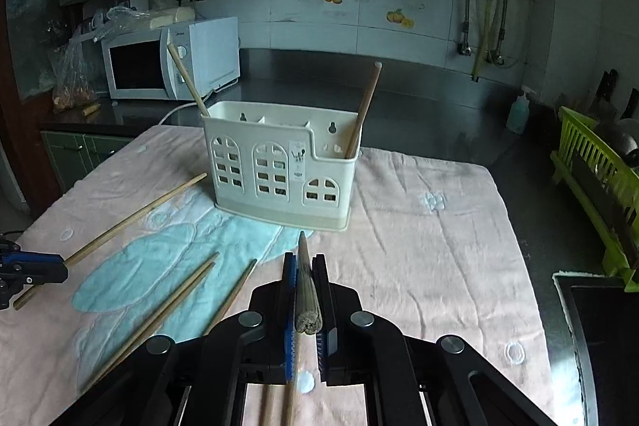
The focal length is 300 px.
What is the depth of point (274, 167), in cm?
35.0
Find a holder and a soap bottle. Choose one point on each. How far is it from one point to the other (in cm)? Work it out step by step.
Holder: pixel (253, 174), depth ≈ 36.4 cm
Soap bottle: pixel (519, 112), depth ≈ 74.0 cm
Offset across the image ≈ 80.5 cm
Depth offset = 74.0 − 36.4 = 37.6 cm
Distance = √(offset across the image² + depth offset²) = √(80.5² + 37.6²) = 88.8 cm
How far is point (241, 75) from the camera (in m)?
1.117
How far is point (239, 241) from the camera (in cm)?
36.8
